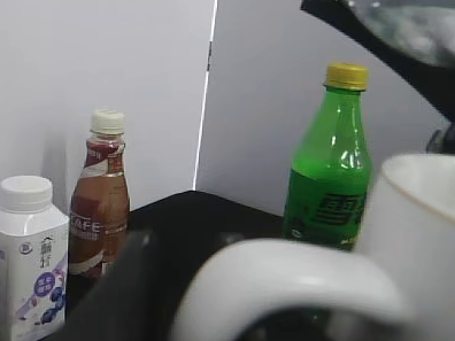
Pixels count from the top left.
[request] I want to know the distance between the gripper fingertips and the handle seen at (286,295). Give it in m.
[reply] 0.044 m
